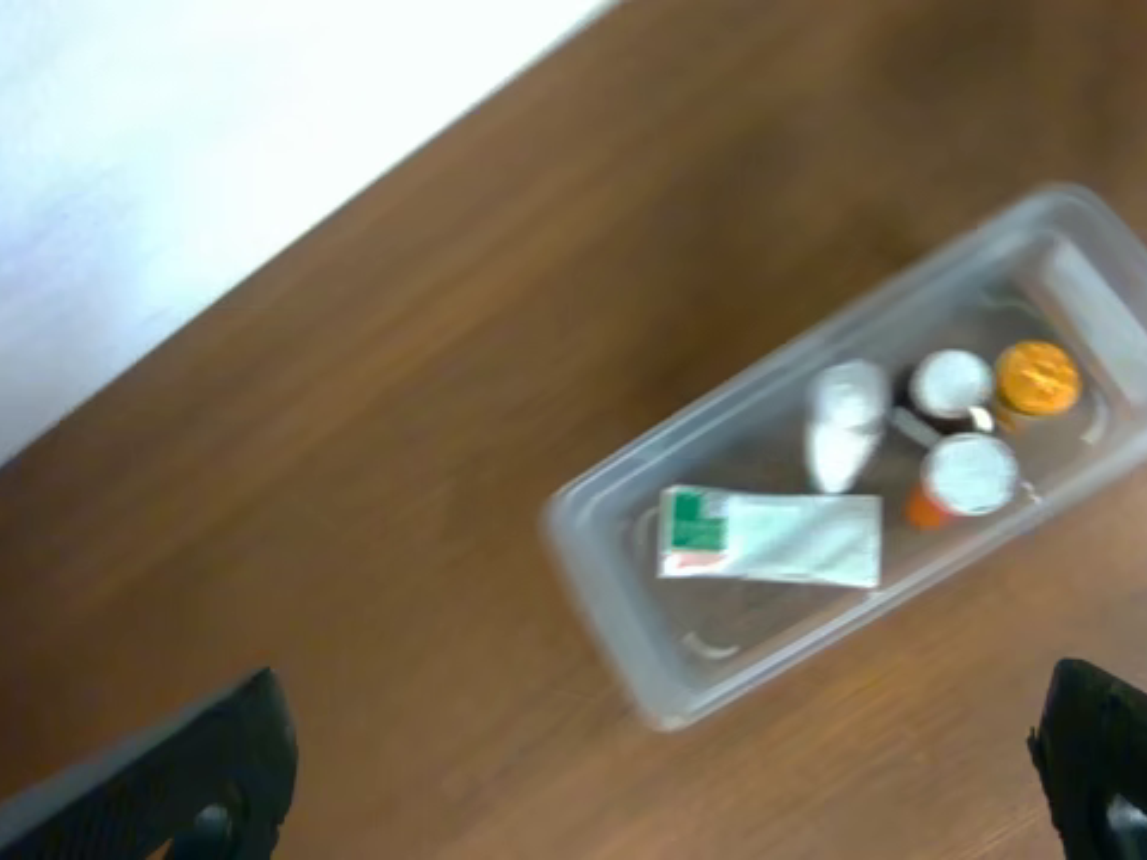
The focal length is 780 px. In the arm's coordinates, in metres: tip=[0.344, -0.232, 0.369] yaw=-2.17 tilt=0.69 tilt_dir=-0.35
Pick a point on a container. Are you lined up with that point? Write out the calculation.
Container: at (1117, 311)
Going straight down, the gripper lands at: (798, 622)
Gap right in the picture ≈ 0.172 m
Gap up in the picture ≈ 0.160 m
Picture right, in the arm's axes = (cos(yaw), sin(yaw)) = (cos(-2.17), sin(-2.17)) = (-0.564, -0.826)
Picture up, in the arm's axes = (-sin(yaw), cos(yaw)) = (0.826, -0.564)
Move = gap right · picture right + gap up · picture up = 0.172 · (-0.564, -0.826) + 0.160 · (0.826, -0.564) = (0.035, -0.232) m
Goal = tip + move = (0.344, -0.232) + (0.035, -0.232) = (0.379, -0.464) m
Length of the move = √(0.035² + (-0.232)²) = 0.235 m
Lined up (within 0.02 m)? 0.235 ≥ 0.02, so no
